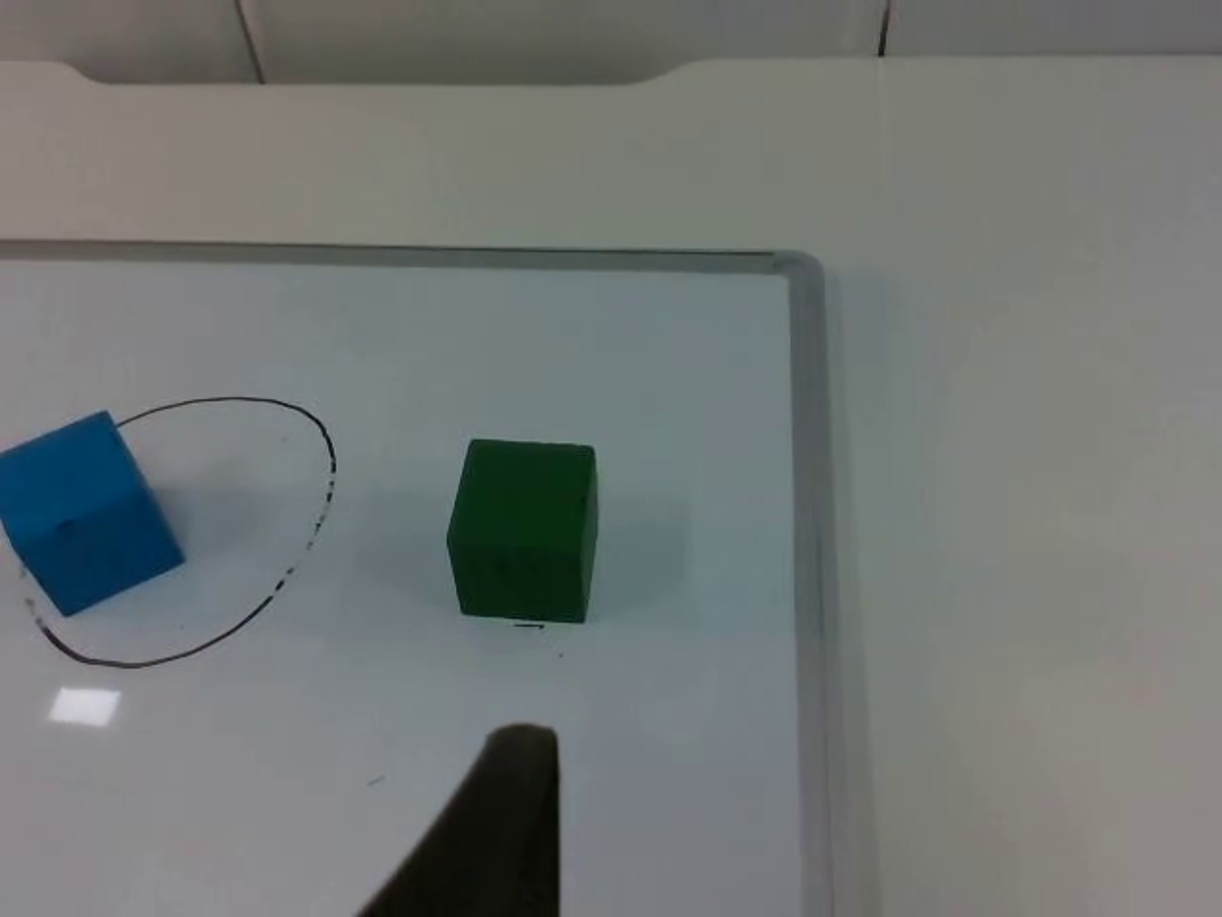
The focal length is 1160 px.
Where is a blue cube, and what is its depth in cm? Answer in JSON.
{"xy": [79, 509], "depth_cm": 42.9}
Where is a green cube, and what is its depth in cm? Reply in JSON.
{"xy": [526, 530], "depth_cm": 41.2}
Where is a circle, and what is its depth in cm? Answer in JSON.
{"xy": [287, 575], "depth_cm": 46.9}
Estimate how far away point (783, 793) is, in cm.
39.6
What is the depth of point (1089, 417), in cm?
50.6
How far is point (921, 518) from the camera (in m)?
0.474
